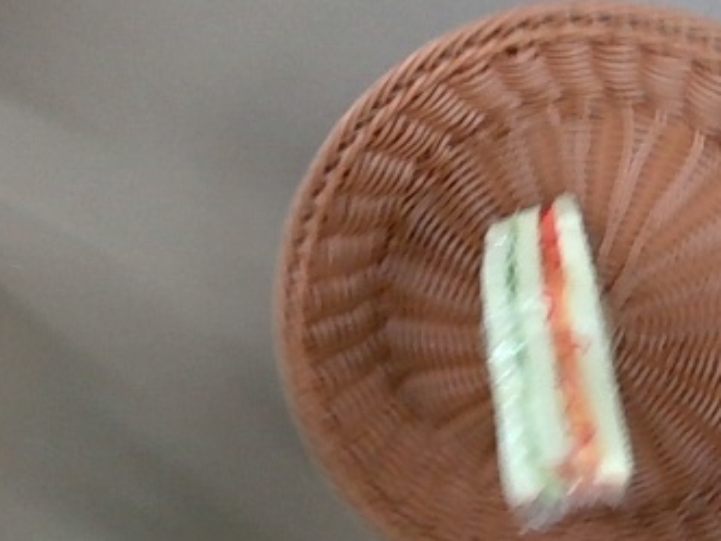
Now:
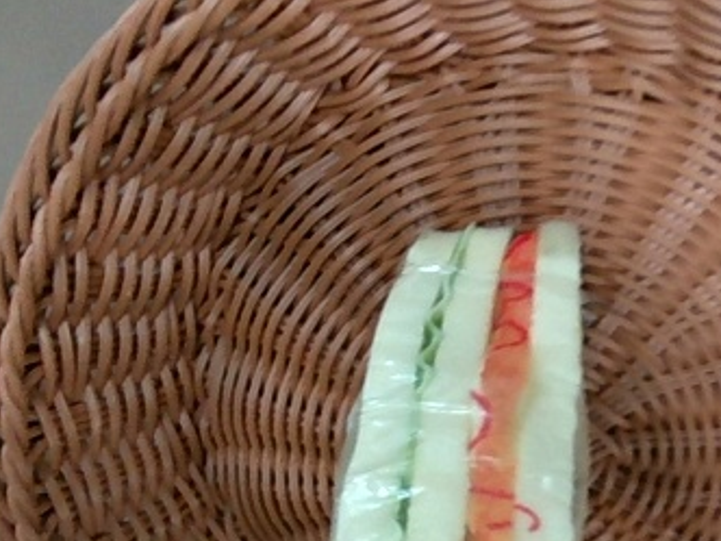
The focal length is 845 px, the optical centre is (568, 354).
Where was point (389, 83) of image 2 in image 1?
[450, 147]
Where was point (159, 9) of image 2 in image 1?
[336, 145]
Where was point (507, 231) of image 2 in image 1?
[536, 209]
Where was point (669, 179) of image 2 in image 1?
[617, 158]
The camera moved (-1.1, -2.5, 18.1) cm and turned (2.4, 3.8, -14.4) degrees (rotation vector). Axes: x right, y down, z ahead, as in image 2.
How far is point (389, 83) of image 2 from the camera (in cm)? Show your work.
Same point in image 1: (450, 147)
Lens distortion: small
Without the rotation = (450, 147) rotated by (-2.4, -3.8, 14.4) degrees = (445, 152)
Disparity in y = 152 - 83 = 69 px
Pixels from centre = 152 - 354 = -202 px
Depth = (focal length × move down - pixels from centre × move ahead) / disparity = (845 × (-2.5) - (-202) × 18.1) / 69 = (-2112.5 - (-3656.2)) / 69 = 1543.7 / 69 = 22.4 cm
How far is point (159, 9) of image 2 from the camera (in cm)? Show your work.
Same point in image 1: (336, 145)
Lens distortion: small
Without the rotation = (336, 145) rotated by (-2.4, -3.8, 14.4) degrees = (334, 120)
Disparity in x = 334 - 159 = 175 px
Pixels from centre = 334 - 568 = -234 px
Depth = (focal length × move right - pixels from centre × move ahead) / disparity = (845 × (-1.1) - (-234) × 18.1) / 175 = (-929.5 - (-4235.4)) / 175 = 3305.9 / 175 = 18.9 cm
